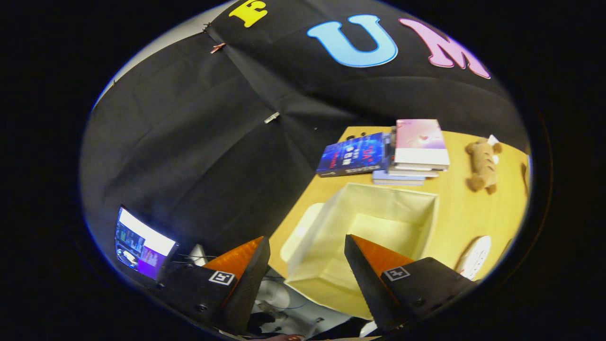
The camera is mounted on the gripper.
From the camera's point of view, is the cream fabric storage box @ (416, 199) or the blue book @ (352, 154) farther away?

The blue book

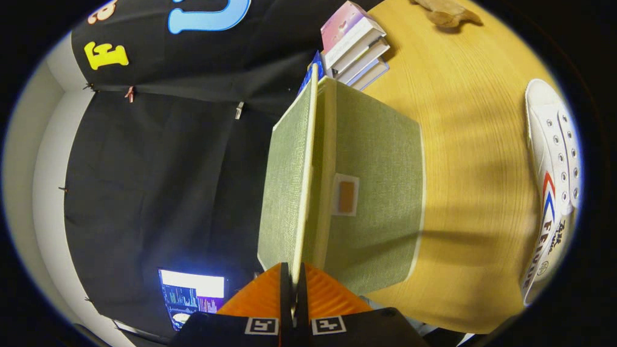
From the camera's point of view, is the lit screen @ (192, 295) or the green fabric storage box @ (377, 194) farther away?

The lit screen

